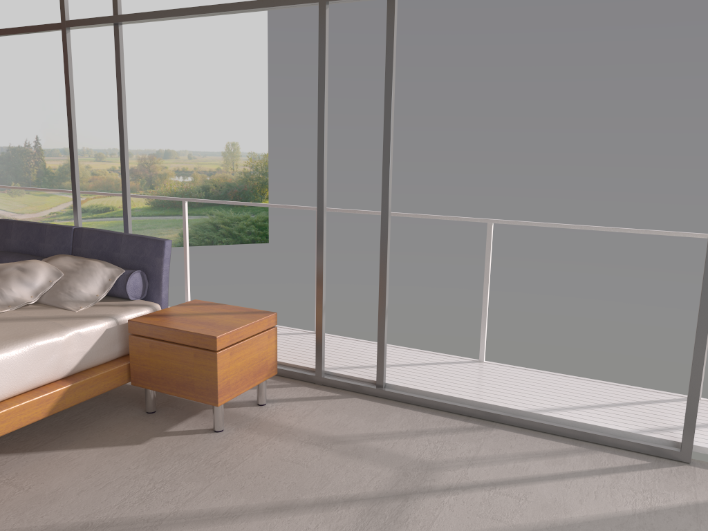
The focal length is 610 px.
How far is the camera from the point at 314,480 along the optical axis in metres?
2.88

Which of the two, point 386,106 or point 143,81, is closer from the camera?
point 386,106

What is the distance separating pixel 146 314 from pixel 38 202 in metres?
20.7

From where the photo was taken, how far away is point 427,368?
164 inches

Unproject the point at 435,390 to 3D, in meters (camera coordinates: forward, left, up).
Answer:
(3.79, -0.51, -0.77)

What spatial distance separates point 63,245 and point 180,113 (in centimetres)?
1997

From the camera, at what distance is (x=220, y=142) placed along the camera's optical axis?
23732mm

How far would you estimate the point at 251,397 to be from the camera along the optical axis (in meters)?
3.81

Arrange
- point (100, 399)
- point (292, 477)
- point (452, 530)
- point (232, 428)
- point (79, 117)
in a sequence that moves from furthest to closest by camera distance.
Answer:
1. point (79, 117)
2. point (100, 399)
3. point (232, 428)
4. point (292, 477)
5. point (452, 530)

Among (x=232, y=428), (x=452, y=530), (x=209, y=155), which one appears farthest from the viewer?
(x=209, y=155)

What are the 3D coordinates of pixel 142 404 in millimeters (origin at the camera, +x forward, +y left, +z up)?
(3682, 1273, -833)

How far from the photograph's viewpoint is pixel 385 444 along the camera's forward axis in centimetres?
324

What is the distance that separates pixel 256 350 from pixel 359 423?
0.72 metres

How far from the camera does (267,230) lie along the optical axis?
25115mm

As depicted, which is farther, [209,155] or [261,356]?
[209,155]

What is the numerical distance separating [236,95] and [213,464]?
22307 millimetres

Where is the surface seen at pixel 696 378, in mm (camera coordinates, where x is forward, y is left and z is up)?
(3015, -1685, -556)

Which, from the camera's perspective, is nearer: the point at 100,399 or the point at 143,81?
the point at 100,399

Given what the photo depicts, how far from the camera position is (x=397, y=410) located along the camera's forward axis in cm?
367

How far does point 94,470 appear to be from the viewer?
2.92m

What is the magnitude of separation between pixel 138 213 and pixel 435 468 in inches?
862

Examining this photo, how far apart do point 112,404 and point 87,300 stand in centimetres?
64

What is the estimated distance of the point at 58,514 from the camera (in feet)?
8.42
